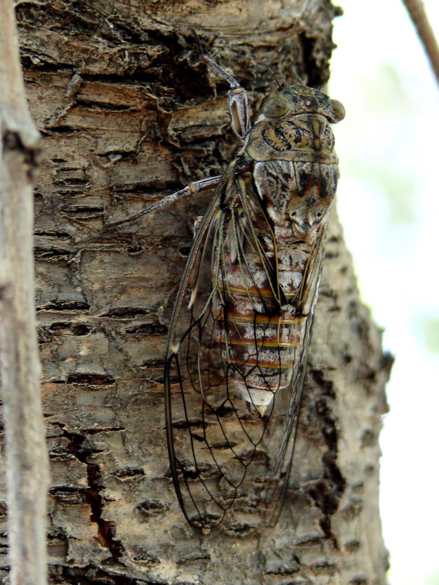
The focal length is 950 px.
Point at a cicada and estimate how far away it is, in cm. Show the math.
Location: (250, 309)
Endpoints: (211, 526), (289, 88)
Apparent size = sqrt((289 - 211)^2 + (526 - 88)^2) = 445 px
True size: about 3.8 cm
Distance = focal length * true size / apparent size = 950 * 3.8 / 445 = 8.1 cm
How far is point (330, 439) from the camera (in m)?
0.083
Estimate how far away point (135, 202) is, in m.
0.076
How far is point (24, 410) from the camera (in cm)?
5.2
